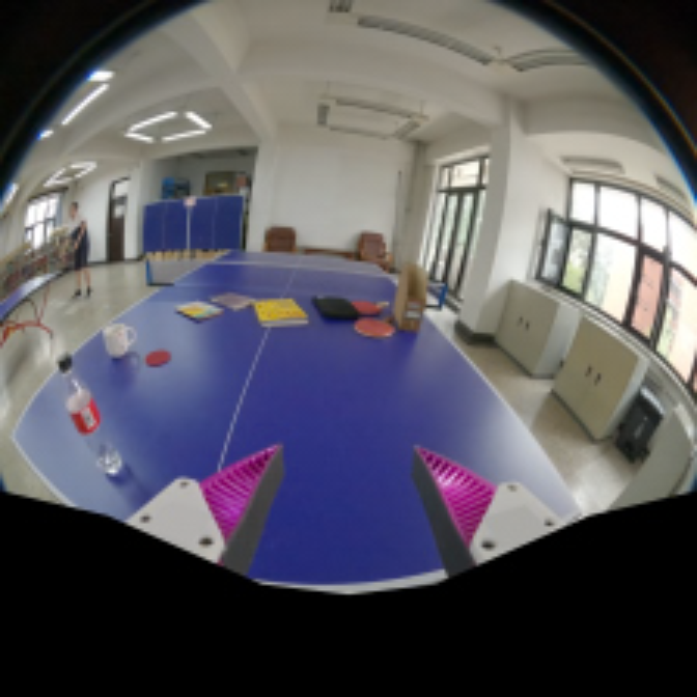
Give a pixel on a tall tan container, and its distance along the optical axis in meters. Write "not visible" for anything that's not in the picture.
<409, 297>, 1.10 m
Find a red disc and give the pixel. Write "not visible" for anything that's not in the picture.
<374, 328>
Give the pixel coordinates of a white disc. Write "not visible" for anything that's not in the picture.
not visible
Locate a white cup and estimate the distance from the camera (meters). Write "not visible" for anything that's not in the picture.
<119, 340>, 0.61 m
